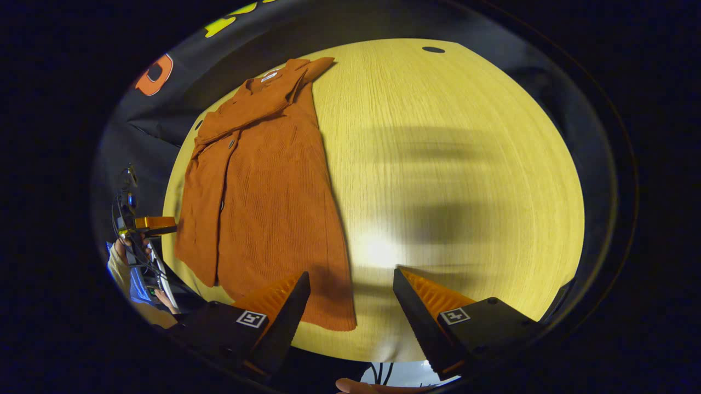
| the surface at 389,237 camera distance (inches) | 6 |
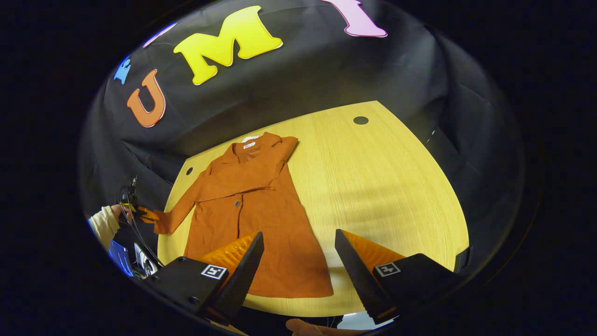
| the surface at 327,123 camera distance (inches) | 21 |
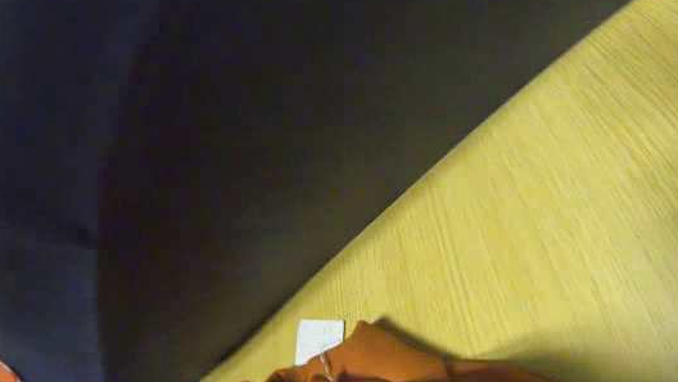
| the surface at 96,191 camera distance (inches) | 8 |
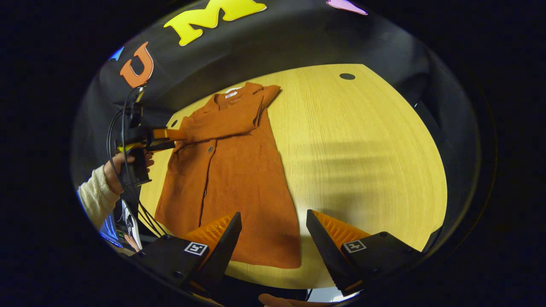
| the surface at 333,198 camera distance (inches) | 8 |
